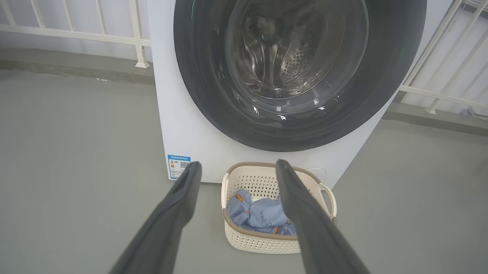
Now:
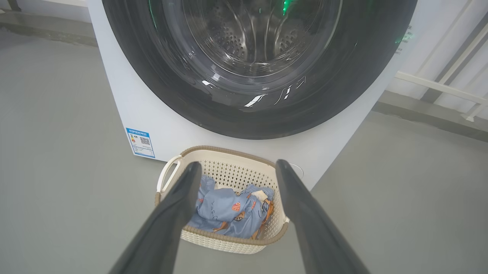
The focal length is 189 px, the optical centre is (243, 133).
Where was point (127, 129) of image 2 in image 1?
[168, 156]
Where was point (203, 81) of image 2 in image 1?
[252, 107]
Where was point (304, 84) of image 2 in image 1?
[335, 103]
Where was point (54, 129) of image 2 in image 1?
[75, 165]
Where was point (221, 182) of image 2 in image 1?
[255, 193]
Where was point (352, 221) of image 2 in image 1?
[368, 210]
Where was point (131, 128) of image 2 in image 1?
[173, 154]
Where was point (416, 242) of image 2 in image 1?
[419, 219]
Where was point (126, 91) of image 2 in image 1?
[175, 121]
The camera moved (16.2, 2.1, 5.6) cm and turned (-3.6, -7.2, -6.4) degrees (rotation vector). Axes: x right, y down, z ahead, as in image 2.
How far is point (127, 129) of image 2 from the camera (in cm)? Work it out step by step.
Same point in image 1: (168, 156)
Lens distortion: small
With the camera's turn undone = (168, 156) rotated by (3.6, 7.2, 6.4) degrees = (193, 137)
Disparity in x = 193 - 127 = 66 px
Pixels from centre = 193 - 243 = -50 px
Depth = (focal length · move right - pixels from centre · move ahead) / disparity = (189 · 16.2 - (-50) · 5.6) / 66 = (3061.8 - (-280)) / 66 = 3341.8 / 66 = 50.6 cm
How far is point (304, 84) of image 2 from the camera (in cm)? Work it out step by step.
Same point in image 1: (335, 103)
Lens distortion: small
With the camera's turn undone = (335, 103) rotated by (3.6, 7.2, 6.4) degrees = (371, 101)
Disparity in x = 371 - 304 = 67 px
Pixels from centre = 371 - 243 = 128 px
Depth = (focal length · move right - pixels from centre · move ahead) / disparity = (189 · 16.2 - 128 · 5.6) / 67 = (3061.8 - 716.8) / 67 = 2345 / 67 = 35.0 cm
